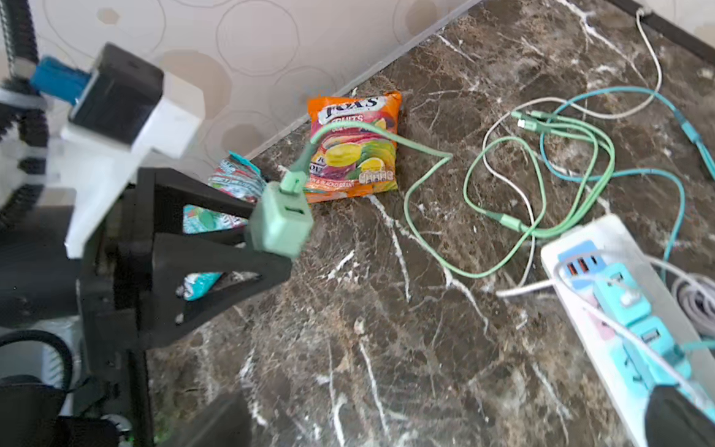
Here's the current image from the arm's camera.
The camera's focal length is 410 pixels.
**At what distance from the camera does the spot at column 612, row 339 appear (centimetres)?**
Around 30.2 centimetres.

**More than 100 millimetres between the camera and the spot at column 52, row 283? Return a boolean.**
true

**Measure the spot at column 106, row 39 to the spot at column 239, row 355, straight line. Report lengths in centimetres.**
Straight line: 36.6 centimetres.

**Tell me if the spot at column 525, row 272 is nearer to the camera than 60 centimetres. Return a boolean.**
true

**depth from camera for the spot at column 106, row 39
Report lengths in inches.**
The camera is 20.6 inches from the spot at column 106, row 39.

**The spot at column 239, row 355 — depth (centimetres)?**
The depth is 49.5 centimetres.

